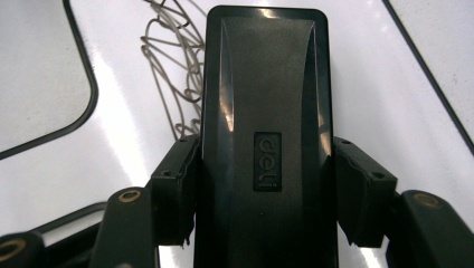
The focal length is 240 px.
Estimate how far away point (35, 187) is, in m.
0.111
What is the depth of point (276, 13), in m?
0.085
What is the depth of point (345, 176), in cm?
7.1
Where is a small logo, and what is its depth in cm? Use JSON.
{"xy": [267, 140], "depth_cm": 7.8}
